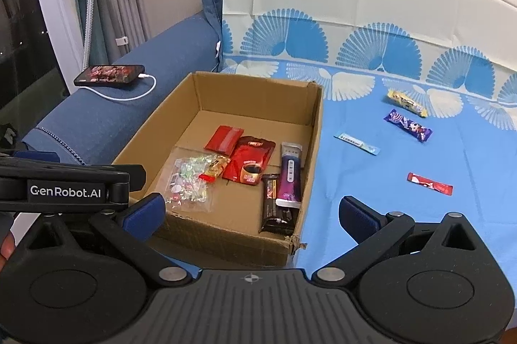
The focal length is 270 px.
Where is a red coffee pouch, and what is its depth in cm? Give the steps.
Pixel: (251, 154)
Edges: (232, 153), (265, 167)
Size in the image = √((265 - 232)² + (167 - 153)²) = 36 px
Real size ≈ 6.9 cm
Depth = focal length · real size / size in the image = 270 · 6.9 / 36 = 51.8 cm
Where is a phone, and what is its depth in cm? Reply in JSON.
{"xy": [100, 75], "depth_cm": 50.4}
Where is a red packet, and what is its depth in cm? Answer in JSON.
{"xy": [443, 188], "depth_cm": 43.1}
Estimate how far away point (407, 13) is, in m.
0.635
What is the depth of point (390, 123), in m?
0.598
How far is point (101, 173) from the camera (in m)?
0.114
